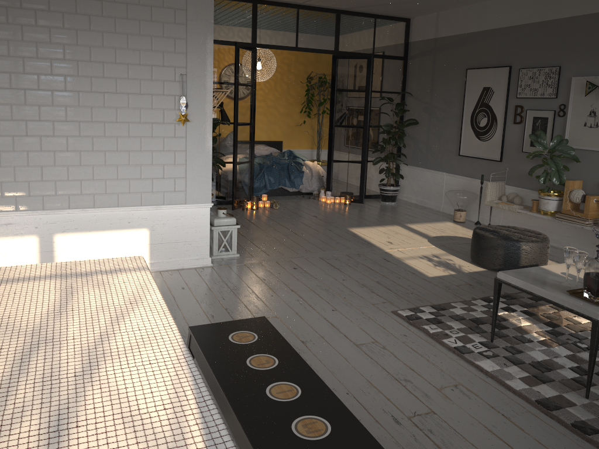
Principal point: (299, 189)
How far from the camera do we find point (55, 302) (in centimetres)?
186

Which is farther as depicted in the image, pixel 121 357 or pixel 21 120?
pixel 21 120

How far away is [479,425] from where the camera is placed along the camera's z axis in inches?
100

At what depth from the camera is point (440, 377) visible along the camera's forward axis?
298 cm

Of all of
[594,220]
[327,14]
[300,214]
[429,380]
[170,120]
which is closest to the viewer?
[429,380]

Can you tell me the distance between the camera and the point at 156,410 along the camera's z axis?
1.24 m

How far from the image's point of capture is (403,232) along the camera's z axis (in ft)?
21.1

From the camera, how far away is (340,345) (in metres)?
3.34

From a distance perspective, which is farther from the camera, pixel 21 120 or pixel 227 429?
pixel 21 120

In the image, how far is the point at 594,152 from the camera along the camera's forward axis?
5.62 meters

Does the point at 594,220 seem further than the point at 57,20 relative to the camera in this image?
Yes

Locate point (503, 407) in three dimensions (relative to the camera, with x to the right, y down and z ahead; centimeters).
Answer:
(106, 114, 270)

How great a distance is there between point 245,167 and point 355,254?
109 inches

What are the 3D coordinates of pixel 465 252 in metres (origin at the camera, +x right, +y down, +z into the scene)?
(1.81, 0.69, 5.64)

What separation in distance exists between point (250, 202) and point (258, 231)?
53.7 inches

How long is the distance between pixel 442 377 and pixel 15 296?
7.43 ft

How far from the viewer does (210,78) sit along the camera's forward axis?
4558 millimetres

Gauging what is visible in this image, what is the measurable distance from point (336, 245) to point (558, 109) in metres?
3.05

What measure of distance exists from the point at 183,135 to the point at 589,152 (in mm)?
4348

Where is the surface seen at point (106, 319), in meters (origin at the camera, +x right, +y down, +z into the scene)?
(-0.65, 0.44, 1.73)

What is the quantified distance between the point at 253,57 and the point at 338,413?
20.8ft

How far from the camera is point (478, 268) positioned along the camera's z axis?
509 cm

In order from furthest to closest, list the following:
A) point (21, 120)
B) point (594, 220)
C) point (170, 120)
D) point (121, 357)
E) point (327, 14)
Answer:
point (327, 14)
point (594, 220)
point (170, 120)
point (21, 120)
point (121, 357)
